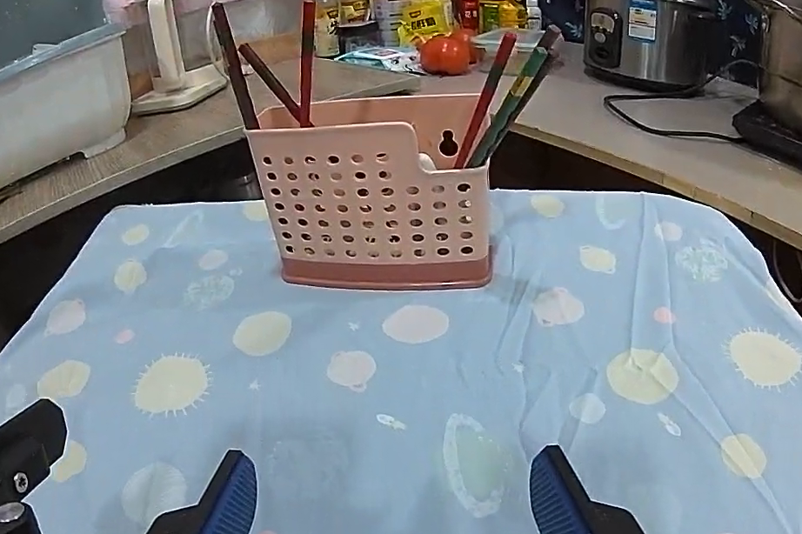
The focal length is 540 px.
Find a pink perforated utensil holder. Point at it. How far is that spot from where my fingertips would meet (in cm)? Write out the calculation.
Where the fingertips would meet: pixel (398, 476), depth ≈ 12.9 cm
Pink perforated utensil holder: pixel (357, 215), depth ≈ 42.0 cm
Ahead = object depth - fingertip depth = 42.0 - 12.9 = 29.1 cm
Right of the fingertips ≈ -2.9 cm
Down from the fingertips ≈ -12.5 cm
Straight-line distance = sqrt(ahead^2 + right^2 + down^2) = sqrt(29.1^2 + (-2.9)^2 + (-12.5)^2) = 31.8 cm
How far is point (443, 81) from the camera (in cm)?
89.0
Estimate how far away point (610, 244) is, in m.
0.47
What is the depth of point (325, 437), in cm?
33.7
